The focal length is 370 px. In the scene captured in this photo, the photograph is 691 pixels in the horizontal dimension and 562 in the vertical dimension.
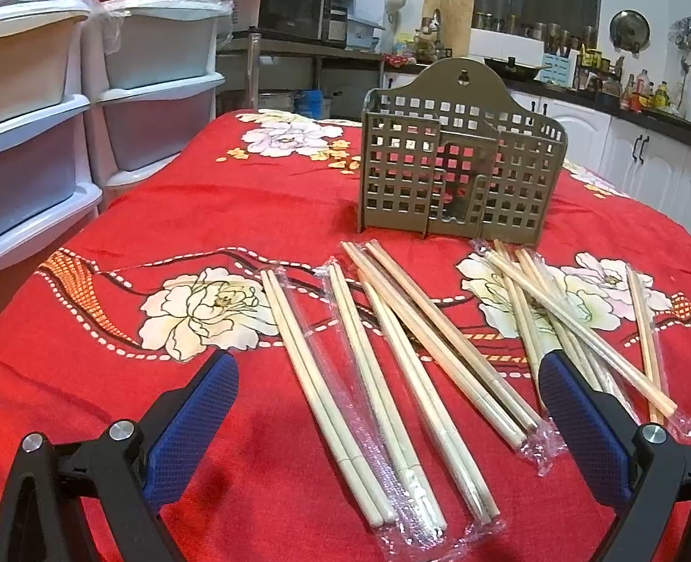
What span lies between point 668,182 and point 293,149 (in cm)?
126.6

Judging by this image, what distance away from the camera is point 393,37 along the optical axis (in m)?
1.998

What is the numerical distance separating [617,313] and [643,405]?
101 millimetres

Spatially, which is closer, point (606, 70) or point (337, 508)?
point (337, 508)

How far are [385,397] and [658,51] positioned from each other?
2731 millimetres

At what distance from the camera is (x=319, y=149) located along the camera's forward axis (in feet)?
1.751

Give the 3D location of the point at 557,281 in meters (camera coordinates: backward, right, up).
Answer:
(-0.267, 0.174, -0.003)

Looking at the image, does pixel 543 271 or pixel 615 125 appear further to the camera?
pixel 615 125

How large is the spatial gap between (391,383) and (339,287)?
0.086 metres

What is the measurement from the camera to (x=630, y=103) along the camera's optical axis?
57.64 inches

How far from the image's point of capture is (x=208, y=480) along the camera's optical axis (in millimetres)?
130

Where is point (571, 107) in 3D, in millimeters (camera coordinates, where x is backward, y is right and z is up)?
(-1455, 1134, 875)

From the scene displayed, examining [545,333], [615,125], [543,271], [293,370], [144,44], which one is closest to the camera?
[293,370]

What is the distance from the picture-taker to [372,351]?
0.652ft

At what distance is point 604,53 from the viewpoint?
5.142ft

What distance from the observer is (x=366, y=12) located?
1744 mm

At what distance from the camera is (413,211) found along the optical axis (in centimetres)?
31.7

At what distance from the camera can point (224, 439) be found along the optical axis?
14.8cm

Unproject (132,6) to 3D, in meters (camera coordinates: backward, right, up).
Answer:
(-0.413, -0.383, 0.449)

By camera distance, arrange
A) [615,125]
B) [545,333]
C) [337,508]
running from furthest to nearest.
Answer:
[615,125] → [545,333] → [337,508]

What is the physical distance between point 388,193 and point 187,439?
270 mm

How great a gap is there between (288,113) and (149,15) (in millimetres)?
362

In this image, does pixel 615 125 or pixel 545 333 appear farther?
pixel 615 125
